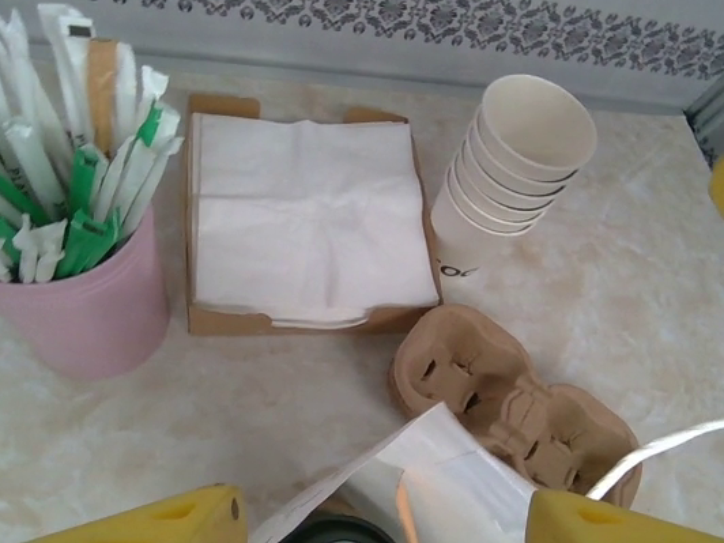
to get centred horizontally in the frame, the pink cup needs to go right.
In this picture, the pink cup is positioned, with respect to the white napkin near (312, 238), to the left.
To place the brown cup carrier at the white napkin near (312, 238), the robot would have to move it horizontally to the left in the image.
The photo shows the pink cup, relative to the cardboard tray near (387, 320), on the left.
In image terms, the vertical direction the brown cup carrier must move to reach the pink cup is up.
